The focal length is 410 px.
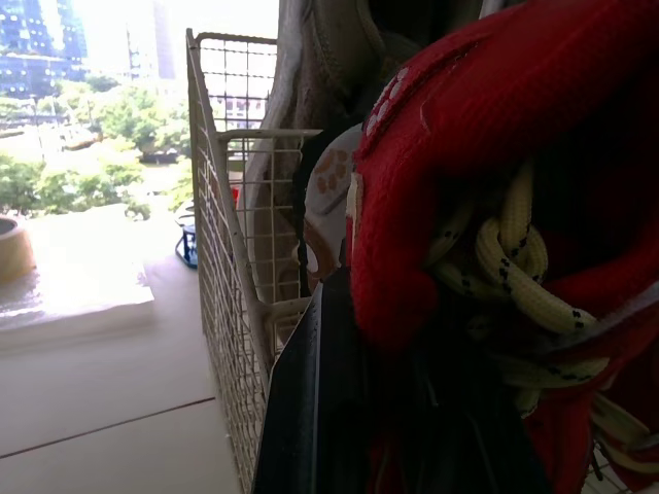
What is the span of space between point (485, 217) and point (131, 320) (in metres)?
0.349

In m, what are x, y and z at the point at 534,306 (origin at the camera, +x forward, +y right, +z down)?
(0.060, 0.031, 0.009)

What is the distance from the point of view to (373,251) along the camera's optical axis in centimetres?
5.8

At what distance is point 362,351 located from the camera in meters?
0.061

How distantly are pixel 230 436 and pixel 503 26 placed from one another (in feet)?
0.799

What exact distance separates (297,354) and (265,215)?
140 millimetres

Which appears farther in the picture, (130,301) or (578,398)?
(130,301)

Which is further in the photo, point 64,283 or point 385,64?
point 64,283

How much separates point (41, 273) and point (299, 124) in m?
0.352

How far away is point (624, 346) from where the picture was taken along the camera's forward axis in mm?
62

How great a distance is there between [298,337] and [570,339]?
1.67 inches

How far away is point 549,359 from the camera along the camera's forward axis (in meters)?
0.066

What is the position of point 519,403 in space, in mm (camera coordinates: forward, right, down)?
(72, 34, 28)

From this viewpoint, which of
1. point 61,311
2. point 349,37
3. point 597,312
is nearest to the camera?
point 597,312

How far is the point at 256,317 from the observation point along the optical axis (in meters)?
0.117

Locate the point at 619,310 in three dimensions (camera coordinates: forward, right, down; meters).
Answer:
(0.059, 0.043, 0.009)

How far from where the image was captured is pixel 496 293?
63 mm

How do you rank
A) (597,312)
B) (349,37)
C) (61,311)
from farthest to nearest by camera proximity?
(61,311), (349,37), (597,312)

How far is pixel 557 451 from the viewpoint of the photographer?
0.084 metres

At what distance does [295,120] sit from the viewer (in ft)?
0.627

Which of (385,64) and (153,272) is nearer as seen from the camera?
(385,64)

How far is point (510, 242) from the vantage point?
62 mm
